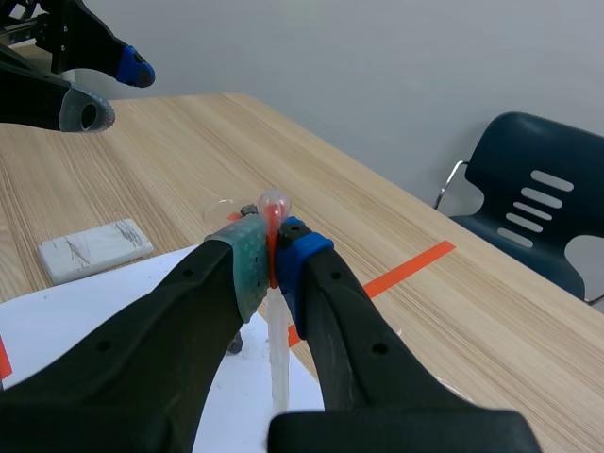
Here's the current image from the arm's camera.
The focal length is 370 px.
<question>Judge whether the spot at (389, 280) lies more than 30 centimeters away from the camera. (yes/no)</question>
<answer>Yes</answer>
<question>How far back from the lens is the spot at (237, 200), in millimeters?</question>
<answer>Maybe 552 millimeters.</answer>
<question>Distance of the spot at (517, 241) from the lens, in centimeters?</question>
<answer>Around 115.7 centimeters.</answer>
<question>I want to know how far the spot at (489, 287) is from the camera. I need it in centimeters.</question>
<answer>Looks like 49.3 centimeters.</answer>
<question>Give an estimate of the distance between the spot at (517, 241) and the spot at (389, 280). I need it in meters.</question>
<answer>It's about 0.889 meters.</answer>
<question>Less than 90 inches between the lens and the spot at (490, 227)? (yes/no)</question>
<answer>Yes</answer>
